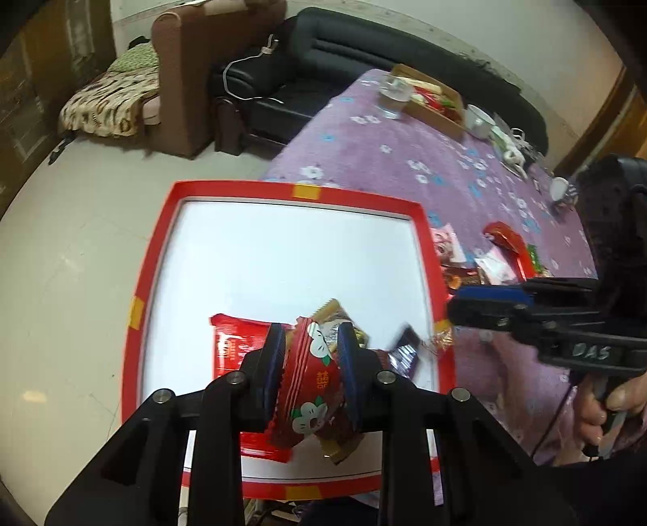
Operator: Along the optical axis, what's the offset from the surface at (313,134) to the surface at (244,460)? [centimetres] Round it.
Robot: -18 centimetres.
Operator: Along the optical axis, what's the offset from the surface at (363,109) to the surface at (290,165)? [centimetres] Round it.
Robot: -10 centimetres.
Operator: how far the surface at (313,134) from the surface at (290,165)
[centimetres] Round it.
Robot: approx 8 centimetres
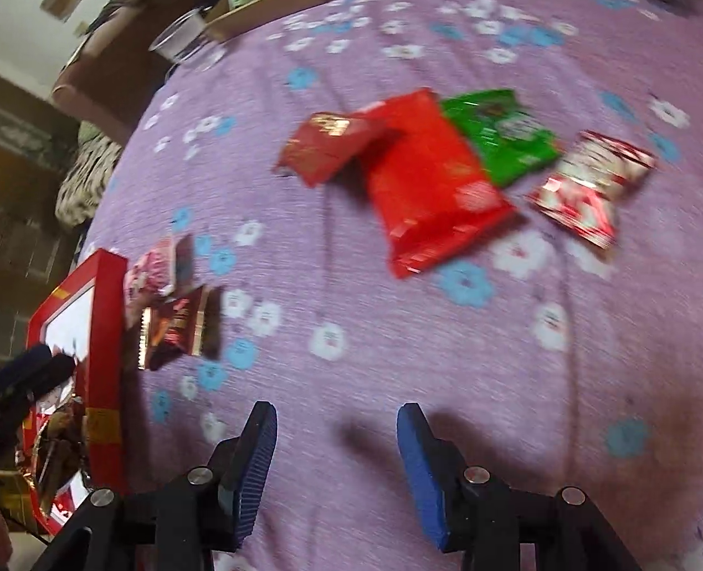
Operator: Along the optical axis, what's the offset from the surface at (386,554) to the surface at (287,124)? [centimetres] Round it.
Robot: 11 centimetres.
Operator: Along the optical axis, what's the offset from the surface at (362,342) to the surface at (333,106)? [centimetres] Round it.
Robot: 6 centimetres.
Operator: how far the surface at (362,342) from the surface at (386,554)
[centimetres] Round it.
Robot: approx 10 centimetres
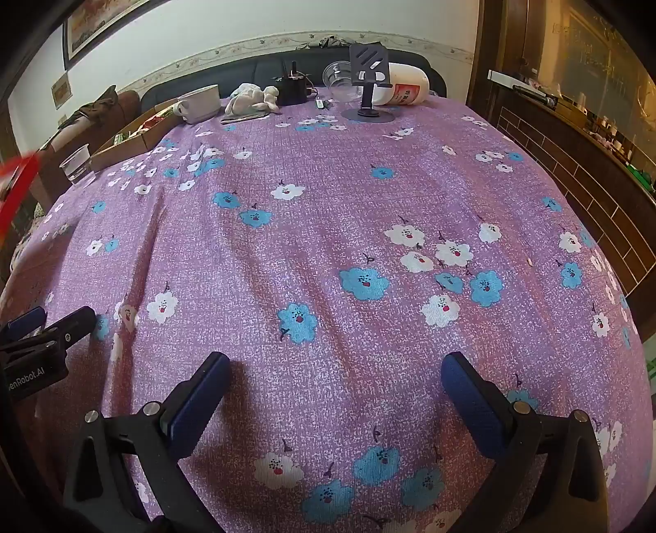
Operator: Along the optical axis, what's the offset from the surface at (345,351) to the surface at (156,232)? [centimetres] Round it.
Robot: 5 centimetres.
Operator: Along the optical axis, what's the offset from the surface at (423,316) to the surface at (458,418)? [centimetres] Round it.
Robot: -3 centimetres.
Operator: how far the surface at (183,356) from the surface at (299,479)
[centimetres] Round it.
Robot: approx 8 centimetres
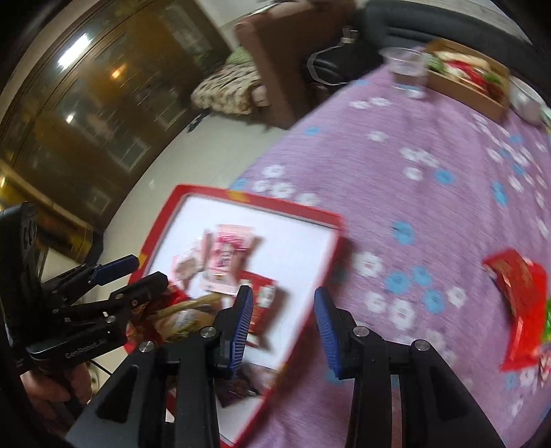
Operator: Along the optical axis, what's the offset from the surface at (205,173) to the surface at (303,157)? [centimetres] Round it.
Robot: -139 centimetres.
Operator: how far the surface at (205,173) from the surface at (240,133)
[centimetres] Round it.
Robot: approx 48 centimetres
